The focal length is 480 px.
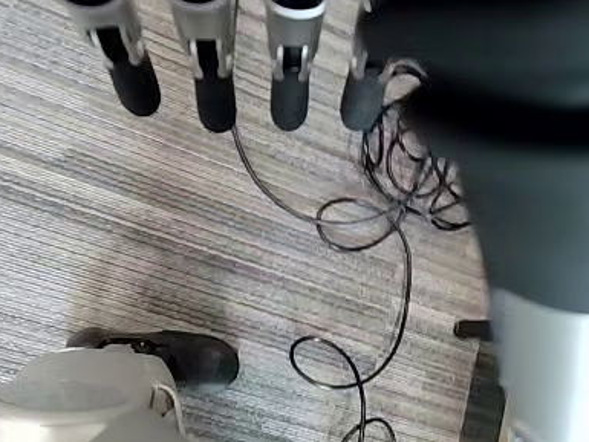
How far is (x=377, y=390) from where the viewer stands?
604 mm

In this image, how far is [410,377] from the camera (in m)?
0.62

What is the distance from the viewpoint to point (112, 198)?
0.56 meters

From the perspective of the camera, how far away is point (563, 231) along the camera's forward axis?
7.9 centimetres

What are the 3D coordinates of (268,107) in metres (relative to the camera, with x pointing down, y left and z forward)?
(-0.146, 0.036, 0.646)

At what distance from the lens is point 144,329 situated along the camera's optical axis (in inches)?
21.19

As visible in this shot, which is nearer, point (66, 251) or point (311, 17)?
point (311, 17)

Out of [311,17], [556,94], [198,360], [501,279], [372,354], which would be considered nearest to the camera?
[556,94]

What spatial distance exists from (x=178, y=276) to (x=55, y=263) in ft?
0.45

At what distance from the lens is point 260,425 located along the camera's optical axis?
1.812ft

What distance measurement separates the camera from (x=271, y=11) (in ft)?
0.45

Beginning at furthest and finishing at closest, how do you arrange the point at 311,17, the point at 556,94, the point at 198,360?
1. the point at 198,360
2. the point at 311,17
3. the point at 556,94

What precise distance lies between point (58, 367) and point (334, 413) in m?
0.40

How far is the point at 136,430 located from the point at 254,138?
18.92 inches

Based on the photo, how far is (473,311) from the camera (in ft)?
2.19

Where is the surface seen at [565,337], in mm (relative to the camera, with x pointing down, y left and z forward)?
(23, -52, 93)

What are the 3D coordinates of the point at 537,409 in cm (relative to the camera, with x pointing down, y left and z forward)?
(4.3, -5.6, 10.8)

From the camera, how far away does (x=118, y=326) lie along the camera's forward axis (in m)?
0.53

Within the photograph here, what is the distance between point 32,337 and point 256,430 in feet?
0.92

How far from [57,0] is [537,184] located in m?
0.66

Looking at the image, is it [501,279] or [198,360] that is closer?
[501,279]

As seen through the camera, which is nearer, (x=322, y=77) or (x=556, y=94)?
(x=556, y=94)

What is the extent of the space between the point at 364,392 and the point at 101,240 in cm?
37.8
